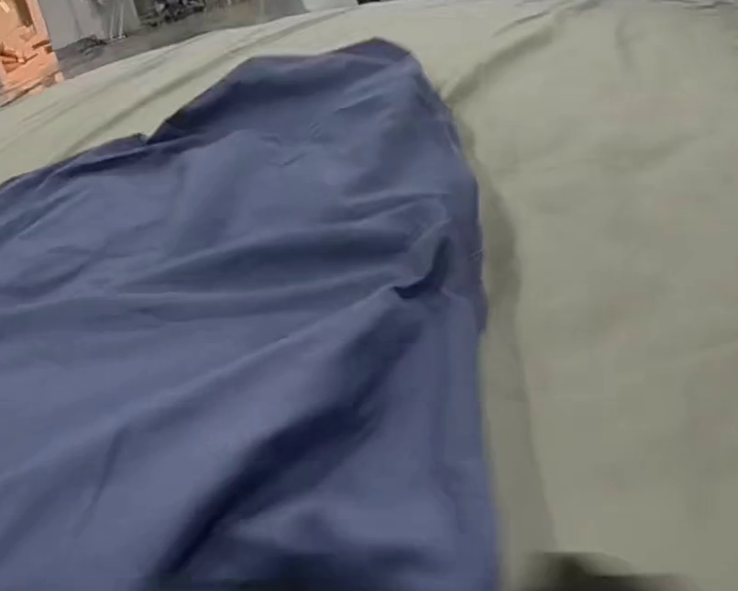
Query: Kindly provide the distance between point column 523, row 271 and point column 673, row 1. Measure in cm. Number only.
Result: 80.1
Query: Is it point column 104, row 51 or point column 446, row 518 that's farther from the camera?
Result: point column 104, row 51
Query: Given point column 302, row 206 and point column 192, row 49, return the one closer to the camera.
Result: point column 302, row 206
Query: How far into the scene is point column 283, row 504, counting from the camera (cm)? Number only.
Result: 11.8
